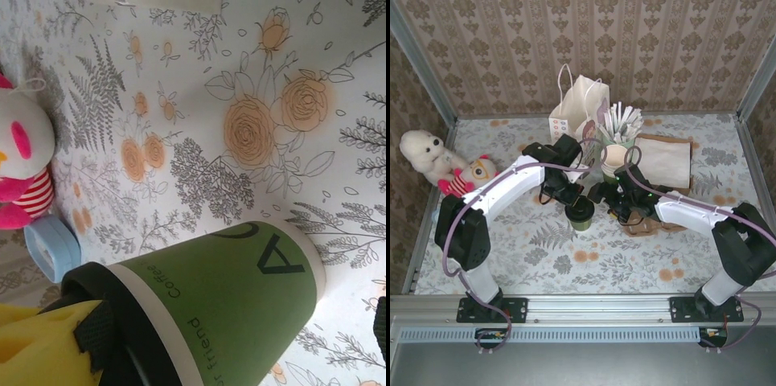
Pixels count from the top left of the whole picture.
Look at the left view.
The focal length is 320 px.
Estimate depth: the coffee at [222, 297]. Answer: 117 millimeters
how far is the coffee at [222, 297] off the gripper centerline, left or right? Answer: left 8 millimeters
